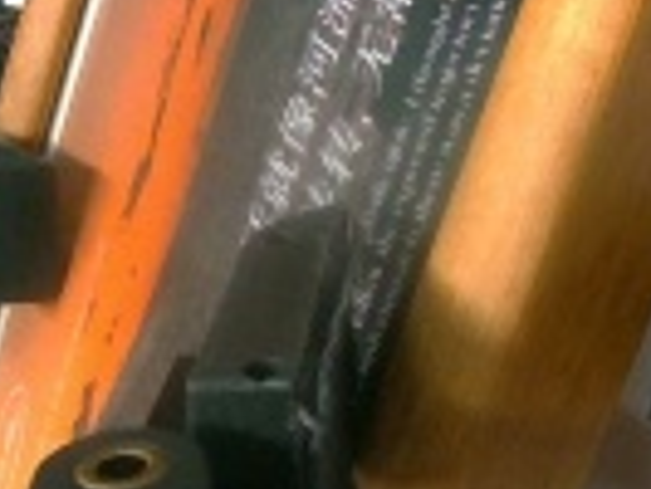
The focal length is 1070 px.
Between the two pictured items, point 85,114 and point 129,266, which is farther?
point 85,114

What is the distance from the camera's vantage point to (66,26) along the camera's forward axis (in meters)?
0.195

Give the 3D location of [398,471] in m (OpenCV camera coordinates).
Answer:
(0.006, 0.019, 0.091)

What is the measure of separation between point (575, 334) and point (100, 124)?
0.376ft

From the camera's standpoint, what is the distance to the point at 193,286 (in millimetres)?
141

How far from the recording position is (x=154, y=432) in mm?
73

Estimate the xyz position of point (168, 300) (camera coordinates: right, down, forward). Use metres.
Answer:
(-0.021, 0.008, 0.149)

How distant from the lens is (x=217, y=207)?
0.140 meters

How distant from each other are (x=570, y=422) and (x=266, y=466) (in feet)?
0.101

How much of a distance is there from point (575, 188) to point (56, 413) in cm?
11.7

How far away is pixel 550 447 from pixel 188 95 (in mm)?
87

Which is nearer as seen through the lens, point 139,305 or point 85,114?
point 139,305

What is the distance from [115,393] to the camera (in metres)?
0.161

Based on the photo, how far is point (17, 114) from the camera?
0.651ft

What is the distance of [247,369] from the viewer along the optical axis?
0.248ft

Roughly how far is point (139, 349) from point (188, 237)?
0.066 feet

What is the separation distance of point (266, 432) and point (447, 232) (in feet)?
0.084

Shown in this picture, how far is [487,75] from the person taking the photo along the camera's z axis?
9.1 cm

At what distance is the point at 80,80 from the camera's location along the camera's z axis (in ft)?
0.629

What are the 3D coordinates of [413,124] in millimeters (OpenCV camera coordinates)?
(8, -11, 98)
